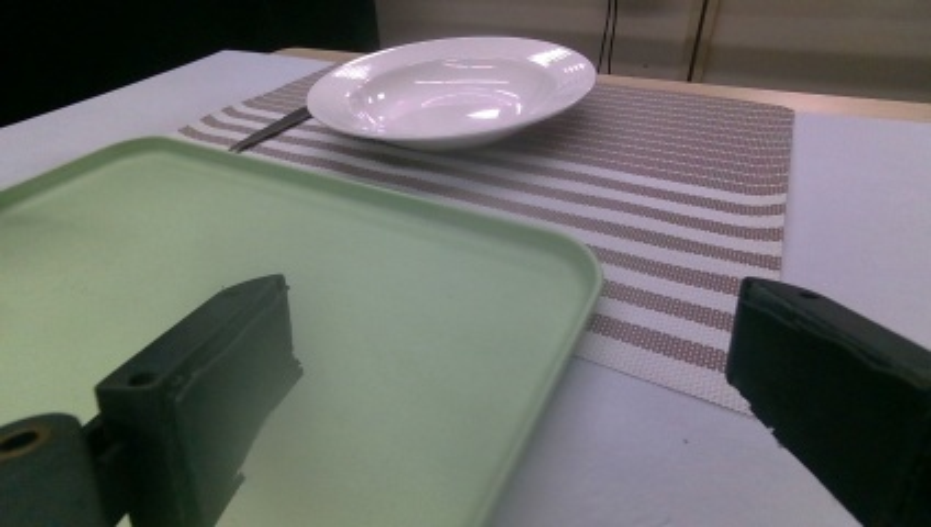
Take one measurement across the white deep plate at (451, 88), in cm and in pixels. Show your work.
True size ≈ 20.0 cm
Edge pixels: (308, 93), (589, 93)
Apparent size = 589 - 308 = 281 px
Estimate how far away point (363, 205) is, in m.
0.275
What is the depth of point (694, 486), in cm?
14.4
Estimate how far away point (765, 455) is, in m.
0.149
